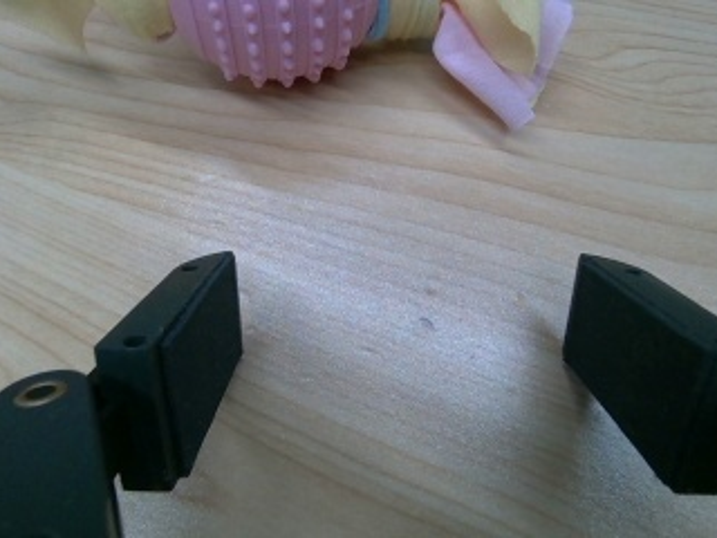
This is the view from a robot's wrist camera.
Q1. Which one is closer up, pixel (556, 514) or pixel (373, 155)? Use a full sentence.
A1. Between pixel (556, 514) and pixel (373, 155), the one closer to the camera is pixel (556, 514).

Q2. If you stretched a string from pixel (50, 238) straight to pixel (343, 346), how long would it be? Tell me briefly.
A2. As the crow flies, pixel (50, 238) to pixel (343, 346) is 3.0 inches.

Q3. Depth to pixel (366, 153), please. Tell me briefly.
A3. Pixel (366, 153) is at a depth of 5.1 inches.

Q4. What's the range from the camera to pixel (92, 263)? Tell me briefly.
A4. The image puts pixel (92, 263) at a depth of 4.5 inches.

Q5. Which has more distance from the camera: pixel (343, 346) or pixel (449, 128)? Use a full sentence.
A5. Looking at pixel (449, 128) and pixel (343, 346), the one further back is pixel (449, 128).

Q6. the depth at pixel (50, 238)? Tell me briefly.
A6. Pixel (50, 238) appears at a camera distance of 4.6 inches.

